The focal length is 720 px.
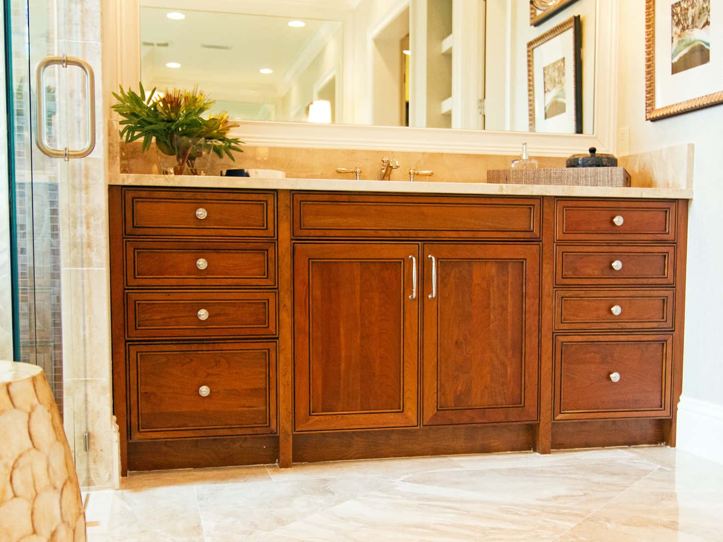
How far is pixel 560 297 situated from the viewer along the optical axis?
7.80 ft

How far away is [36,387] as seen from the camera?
777 millimetres

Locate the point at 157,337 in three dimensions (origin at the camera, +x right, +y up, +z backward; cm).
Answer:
(-60, -20, -211)

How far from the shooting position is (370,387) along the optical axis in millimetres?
2254

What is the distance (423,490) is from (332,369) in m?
0.47

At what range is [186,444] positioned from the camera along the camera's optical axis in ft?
7.26

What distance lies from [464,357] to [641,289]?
67cm

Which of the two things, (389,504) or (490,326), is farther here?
(490,326)

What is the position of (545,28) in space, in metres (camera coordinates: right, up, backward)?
(0.75, 0.99, -2.90)

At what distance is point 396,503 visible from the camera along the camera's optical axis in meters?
1.90

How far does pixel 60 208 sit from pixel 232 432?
0.82m

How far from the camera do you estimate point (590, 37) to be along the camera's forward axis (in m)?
2.92

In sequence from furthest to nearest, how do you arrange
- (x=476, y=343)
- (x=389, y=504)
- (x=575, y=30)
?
(x=575, y=30) → (x=476, y=343) → (x=389, y=504)

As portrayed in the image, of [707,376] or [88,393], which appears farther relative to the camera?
[707,376]

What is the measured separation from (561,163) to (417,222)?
951 millimetres

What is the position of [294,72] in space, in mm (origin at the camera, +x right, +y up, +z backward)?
(-244, 721, -2601)

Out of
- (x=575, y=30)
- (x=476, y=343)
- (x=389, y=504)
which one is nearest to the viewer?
(x=389, y=504)

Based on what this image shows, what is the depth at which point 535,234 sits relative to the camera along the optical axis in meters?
2.34

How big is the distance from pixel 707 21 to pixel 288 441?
6.35ft

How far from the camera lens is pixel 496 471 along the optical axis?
2.20 metres

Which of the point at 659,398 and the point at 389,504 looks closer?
the point at 389,504

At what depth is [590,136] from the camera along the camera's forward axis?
9.57 ft

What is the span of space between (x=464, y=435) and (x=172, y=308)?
104 cm
